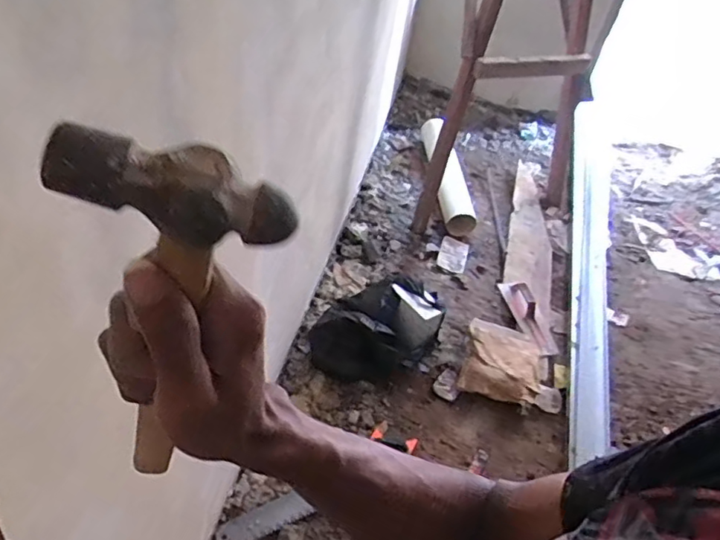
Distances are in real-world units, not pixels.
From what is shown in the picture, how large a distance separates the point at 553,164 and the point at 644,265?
498mm

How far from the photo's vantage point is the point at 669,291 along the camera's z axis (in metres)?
2.025

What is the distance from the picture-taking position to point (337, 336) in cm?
164.9

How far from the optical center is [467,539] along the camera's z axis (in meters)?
0.379

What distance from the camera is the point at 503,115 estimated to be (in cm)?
248.5

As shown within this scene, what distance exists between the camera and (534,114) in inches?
98.48

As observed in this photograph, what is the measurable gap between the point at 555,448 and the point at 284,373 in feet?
2.567

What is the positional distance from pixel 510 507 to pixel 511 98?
234.4 cm

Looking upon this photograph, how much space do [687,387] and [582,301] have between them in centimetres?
38.6

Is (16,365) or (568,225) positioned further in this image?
(568,225)

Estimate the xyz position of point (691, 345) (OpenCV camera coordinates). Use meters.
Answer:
(1.046, 0.239, 1.878)

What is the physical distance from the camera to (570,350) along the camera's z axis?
1802mm

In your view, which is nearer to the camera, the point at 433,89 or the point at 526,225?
the point at 526,225

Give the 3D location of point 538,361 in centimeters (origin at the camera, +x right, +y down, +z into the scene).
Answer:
(52.7, 27.1, 173.9)

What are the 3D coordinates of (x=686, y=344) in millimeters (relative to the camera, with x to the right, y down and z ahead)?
(1033, 234, 1881)

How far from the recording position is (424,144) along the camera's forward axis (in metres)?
2.413

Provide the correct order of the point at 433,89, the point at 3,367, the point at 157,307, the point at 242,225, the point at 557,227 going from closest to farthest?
the point at 242,225 < the point at 157,307 < the point at 3,367 < the point at 557,227 < the point at 433,89

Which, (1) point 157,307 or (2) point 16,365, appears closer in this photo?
(1) point 157,307

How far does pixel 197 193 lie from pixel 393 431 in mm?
1495

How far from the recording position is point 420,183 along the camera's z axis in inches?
89.89

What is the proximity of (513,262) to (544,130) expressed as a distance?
73.0 cm

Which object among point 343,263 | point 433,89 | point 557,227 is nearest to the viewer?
point 343,263

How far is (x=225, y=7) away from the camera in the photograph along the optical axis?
2.198ft
